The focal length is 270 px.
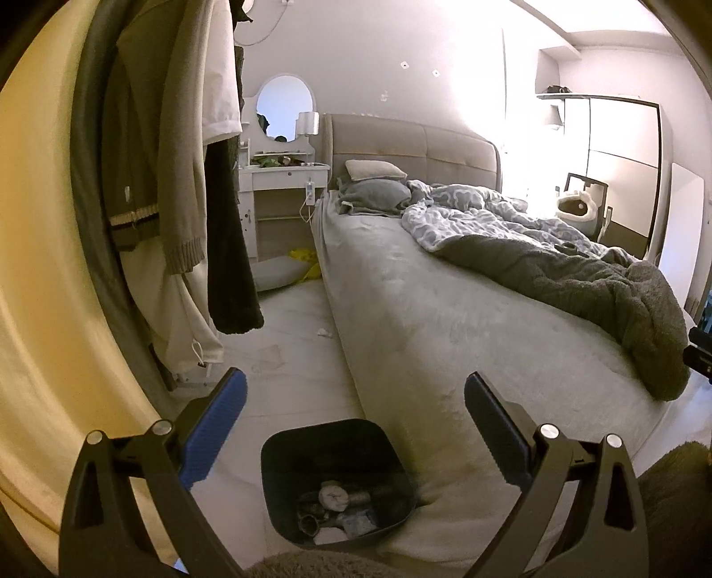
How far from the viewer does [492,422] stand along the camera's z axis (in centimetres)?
7.9

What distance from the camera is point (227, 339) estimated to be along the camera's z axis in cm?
107.0

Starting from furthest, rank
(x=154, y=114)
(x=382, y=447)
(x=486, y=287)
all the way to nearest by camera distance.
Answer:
(x=486, y=287)
(x=382, y=447)
(x=154, y=114)

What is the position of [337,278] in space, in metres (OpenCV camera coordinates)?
(-0.061, -0.062, 1.059)

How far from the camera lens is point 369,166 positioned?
5.073 ft

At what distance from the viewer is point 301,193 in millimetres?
1734

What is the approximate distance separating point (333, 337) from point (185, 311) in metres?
0.713

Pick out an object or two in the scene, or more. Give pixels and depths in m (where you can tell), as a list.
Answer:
- small white crumpled scrap (324, 331): 1.163 m
- yellow curtain (40, 267)
- dark trash bin (336, 480): 0.521 m

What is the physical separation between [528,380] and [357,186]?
53.05 inches

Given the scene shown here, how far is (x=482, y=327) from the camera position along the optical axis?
453 millimetres

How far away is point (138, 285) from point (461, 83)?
2609 mm

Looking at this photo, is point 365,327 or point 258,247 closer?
point 365,327

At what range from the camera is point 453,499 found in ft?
0.846

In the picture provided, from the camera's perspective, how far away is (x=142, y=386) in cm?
48.4

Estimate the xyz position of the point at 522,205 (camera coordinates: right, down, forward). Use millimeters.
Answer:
(1270, -671, 1688)

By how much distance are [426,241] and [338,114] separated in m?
1.460

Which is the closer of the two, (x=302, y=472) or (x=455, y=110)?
(x=302, y=472)

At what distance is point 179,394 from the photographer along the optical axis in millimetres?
743
